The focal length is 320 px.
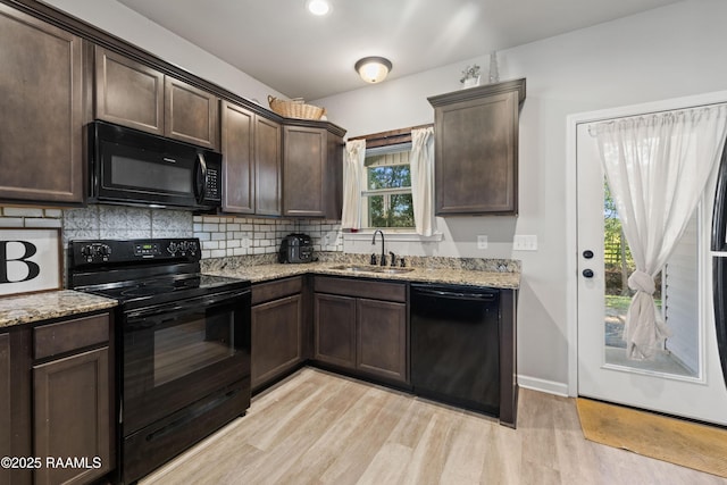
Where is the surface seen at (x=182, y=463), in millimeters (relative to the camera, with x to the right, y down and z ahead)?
(-1011, 1236, 1769)

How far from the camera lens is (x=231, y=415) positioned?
212 centimetres

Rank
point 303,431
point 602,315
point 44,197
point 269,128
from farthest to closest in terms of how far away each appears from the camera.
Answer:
point 269,128 → point 602,315 → point 303,431 → point 44,197

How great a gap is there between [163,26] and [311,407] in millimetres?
3092

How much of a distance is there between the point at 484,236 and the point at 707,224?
4.60 ft

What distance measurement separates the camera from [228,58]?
2.88 meters

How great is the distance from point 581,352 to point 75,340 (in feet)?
10.5

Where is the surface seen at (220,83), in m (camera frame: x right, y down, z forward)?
(-1.30, -1.45, 2.89)

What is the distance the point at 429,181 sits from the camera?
3.00m

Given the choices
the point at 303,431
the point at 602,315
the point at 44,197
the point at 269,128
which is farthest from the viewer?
the point at 269,128

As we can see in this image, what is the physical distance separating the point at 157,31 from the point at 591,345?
161 inches

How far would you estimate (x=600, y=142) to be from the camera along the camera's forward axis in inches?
93.1

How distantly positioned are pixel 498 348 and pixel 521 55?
2.38 meters

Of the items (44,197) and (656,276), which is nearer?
(44,197)

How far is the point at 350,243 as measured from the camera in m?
3.50

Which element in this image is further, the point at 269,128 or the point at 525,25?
the point at 269,128

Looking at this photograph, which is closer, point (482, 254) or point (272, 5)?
point (272, 5)

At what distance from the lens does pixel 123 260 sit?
211cm

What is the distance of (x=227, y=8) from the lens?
2215 mm

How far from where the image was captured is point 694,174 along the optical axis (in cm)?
210

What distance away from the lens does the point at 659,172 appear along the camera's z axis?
2189mm

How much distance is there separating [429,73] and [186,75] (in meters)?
2.09

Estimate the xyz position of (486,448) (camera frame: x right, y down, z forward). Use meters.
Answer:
(0.74, 1.23, 1.90)
